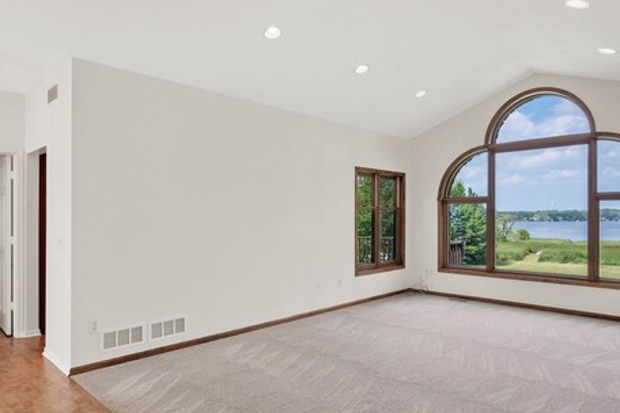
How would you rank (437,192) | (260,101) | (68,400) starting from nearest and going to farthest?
(68,400), (260,101), (437,192)

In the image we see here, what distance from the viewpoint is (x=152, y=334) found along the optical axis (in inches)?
179

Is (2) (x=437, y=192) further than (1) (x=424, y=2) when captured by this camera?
Yes

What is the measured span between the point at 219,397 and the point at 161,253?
171cm

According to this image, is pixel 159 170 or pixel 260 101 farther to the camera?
pixel 260 101

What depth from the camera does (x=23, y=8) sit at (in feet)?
11.2

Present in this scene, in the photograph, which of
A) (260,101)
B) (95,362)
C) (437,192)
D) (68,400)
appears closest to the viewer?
(68,400)

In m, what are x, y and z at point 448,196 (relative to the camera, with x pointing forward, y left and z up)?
(7.60, -2.33, 0.17)

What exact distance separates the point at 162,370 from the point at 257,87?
308 cm

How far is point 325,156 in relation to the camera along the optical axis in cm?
646

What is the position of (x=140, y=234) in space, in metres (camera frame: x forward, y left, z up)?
(4.49, 1.63, -0.27)

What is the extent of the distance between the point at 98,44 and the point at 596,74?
562 cm

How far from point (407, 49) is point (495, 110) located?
2.73 meters

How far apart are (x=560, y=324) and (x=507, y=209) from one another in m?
2.00

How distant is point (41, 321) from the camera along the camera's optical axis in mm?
5480

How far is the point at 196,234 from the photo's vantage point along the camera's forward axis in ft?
16.1

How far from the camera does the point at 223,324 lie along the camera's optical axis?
513 cm

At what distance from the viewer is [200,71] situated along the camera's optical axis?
183 inches

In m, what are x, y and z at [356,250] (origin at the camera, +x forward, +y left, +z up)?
(7.02, -0.73, -0.69)

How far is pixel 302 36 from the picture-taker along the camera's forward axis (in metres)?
4.27

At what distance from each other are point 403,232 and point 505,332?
2885 mm

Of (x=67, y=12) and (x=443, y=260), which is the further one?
(x=443, y=260)

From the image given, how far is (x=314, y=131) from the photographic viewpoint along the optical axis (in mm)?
6300
